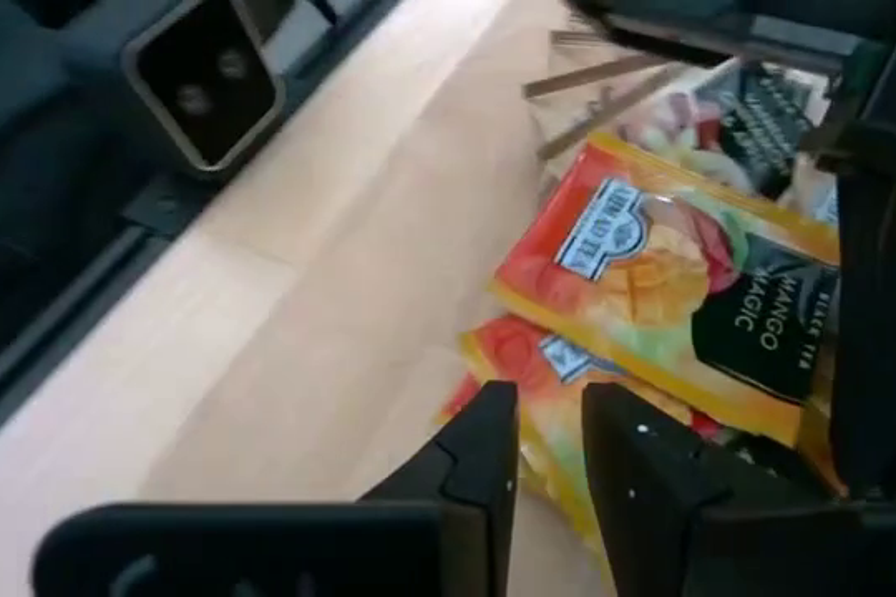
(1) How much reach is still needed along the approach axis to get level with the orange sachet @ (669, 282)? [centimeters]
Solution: 2.9 cm.
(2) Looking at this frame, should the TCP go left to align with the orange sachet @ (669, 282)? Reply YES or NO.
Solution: NO.
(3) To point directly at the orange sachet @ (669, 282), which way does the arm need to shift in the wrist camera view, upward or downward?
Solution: Up.
